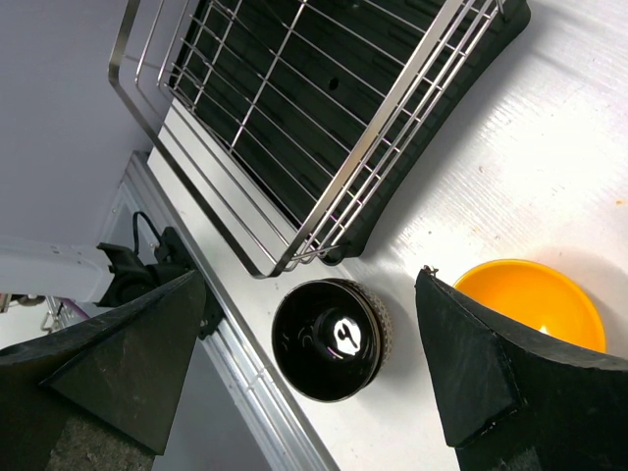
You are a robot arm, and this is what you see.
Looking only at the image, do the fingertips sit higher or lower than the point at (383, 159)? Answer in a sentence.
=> The fingertips are lower in the image.
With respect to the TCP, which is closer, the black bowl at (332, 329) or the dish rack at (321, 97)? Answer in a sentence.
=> That would be the black bowl.
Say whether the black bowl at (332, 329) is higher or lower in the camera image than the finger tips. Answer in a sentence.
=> The black bowl at (332, 329) is lower in the camera image.
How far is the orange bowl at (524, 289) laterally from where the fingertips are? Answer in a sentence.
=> That's 16.6 centimeters right.
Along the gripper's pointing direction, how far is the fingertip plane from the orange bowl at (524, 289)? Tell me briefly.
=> Approximately 8.1 centimeters.
